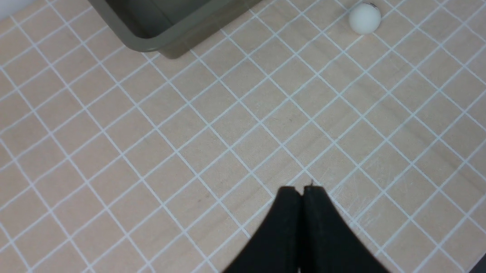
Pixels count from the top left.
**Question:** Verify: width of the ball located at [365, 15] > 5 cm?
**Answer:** no

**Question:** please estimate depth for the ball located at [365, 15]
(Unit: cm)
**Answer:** 50.1 cm

